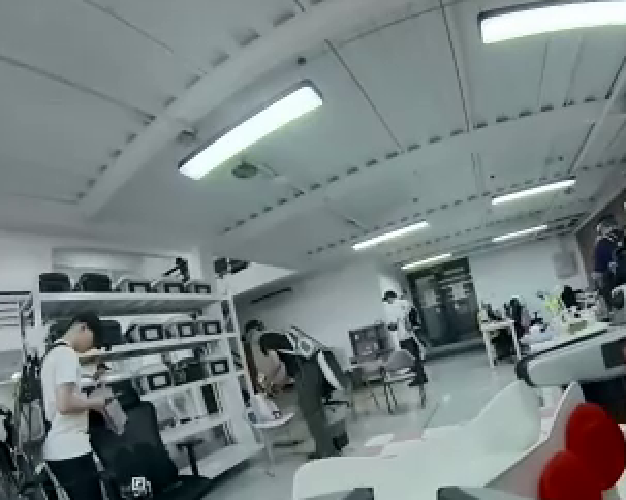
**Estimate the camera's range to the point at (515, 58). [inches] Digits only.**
82.2

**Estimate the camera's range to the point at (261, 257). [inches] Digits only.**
210.3

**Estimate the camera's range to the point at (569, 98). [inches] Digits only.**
96.2

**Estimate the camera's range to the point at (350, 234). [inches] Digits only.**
210.4

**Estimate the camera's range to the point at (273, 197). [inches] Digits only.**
157.4

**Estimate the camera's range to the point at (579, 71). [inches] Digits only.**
82.1

